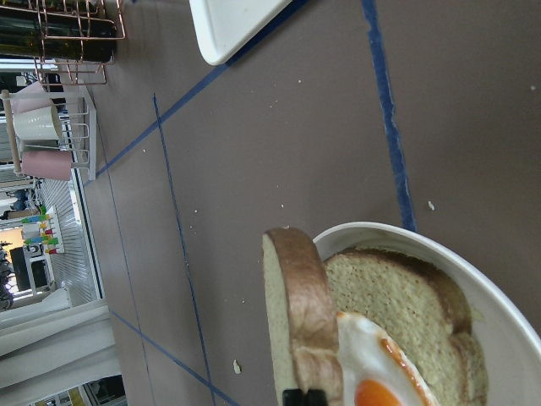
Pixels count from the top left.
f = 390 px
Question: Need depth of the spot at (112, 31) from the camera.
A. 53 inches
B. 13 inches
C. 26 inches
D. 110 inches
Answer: C. 26 inches

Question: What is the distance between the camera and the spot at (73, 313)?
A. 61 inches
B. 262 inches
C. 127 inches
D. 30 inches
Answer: A. 61 inches

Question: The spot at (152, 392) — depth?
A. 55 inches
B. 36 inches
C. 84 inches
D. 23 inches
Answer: B. 36 inches

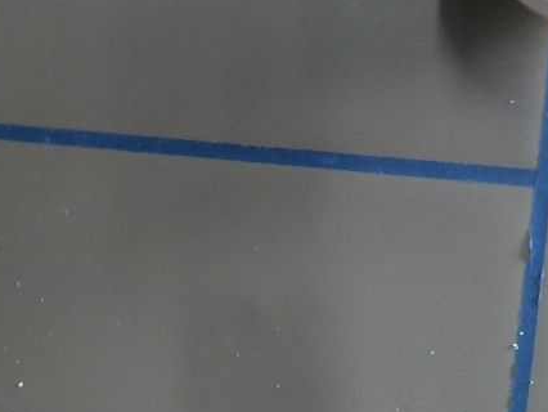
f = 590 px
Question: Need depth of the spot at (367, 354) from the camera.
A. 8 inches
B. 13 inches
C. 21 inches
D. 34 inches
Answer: B. 13 inches

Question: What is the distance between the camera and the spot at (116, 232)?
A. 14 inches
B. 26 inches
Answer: A. 14 inches

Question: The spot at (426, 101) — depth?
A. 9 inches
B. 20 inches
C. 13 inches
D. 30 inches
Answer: C. 13 inches

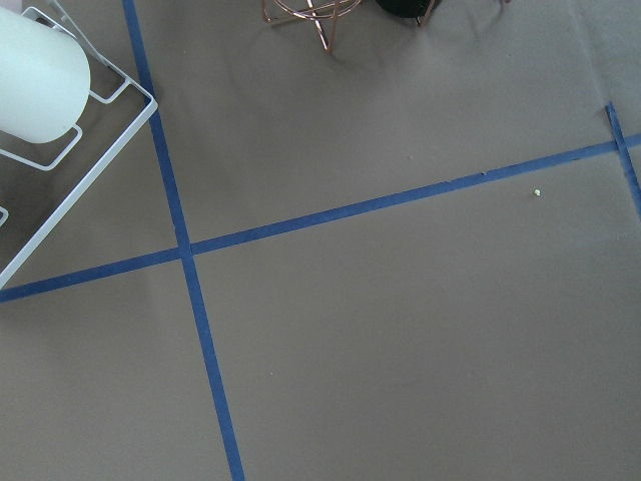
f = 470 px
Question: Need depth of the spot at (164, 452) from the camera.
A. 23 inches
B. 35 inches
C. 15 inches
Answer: C. 15 inches

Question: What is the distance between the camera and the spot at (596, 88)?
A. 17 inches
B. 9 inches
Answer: A. 17 inches

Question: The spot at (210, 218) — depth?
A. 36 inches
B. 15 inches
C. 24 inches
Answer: B. 15 inches

